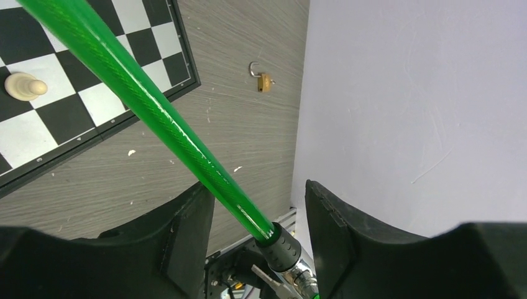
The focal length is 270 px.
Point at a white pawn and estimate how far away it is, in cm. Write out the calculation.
Pixel: (24, 87)
Edge pixels: (18, 99), (31, 75)
Size in pixels = sqrt((31 - 18)^2 + (99 - 75)^2) = 27 px
True size: about 2.1 cm
Depth = focal length * true size / size in pixels = 270 * 2.1 / 27 = 21.0 cm
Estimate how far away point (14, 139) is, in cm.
21.0
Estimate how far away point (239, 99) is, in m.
0.502
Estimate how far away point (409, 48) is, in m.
0.654
